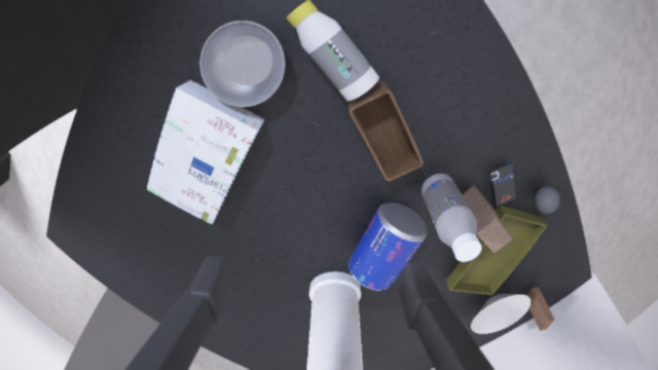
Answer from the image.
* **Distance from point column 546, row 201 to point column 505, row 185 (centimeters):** 7.7
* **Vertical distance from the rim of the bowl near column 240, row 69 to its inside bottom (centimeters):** 2.6
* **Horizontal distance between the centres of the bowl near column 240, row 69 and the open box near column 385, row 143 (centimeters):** 17.6
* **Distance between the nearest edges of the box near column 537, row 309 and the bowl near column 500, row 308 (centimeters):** 1.0
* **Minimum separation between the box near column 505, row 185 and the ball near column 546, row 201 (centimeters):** 3.7
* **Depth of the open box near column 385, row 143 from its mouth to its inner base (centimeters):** 4.0
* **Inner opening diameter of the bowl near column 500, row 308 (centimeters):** 14.0
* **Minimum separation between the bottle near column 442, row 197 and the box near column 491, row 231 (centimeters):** 1.4
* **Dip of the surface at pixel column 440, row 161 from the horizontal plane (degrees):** 0
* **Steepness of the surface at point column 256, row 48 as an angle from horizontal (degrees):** 0
